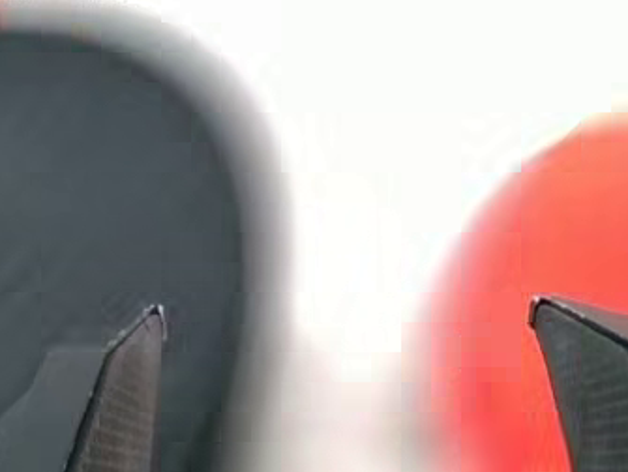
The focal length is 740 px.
the spot at pixel (0, 334) behind the spot at pixel (15, 437) (depth) ... 11 centimeters
the spot at pixel (117, 70) behind the spot at pixel (29, 231) (depth) ... 4 centimeters
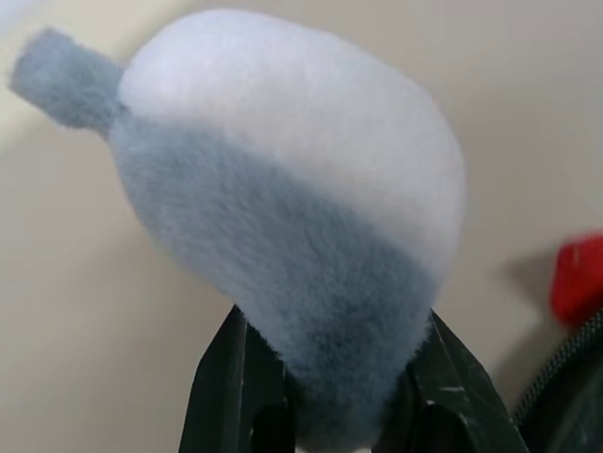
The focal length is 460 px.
the spot at pixel (594, 338) behind the spot at pixel (300, 87) (depth) ... 5 centimeters
